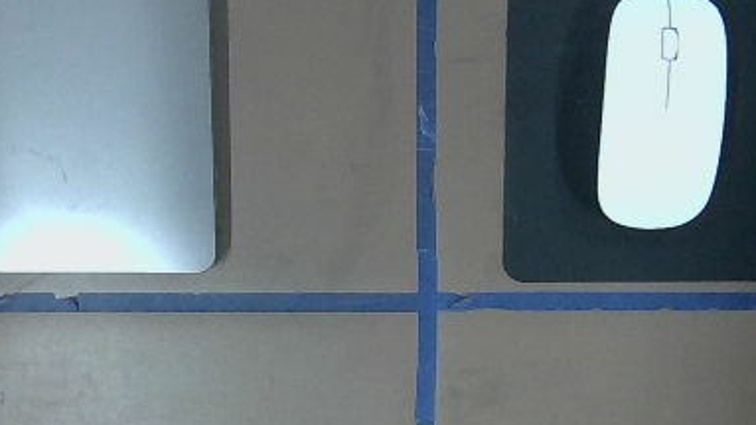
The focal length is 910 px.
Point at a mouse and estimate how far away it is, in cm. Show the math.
Location: (662, 129)
Opposite edges: (603, 104), (725, 114)
Size in the image = sqrt((725 - 603)**2 + (114 - 104)**2) = 122 px
Actual size ~ 5.8 cm
Distance from the camera = focal length * actual size / size in the image = 910 * 5.8 / 122 = 43.3 cm
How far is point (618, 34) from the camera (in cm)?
42.8
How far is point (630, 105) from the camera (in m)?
0.432
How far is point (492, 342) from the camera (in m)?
0.475
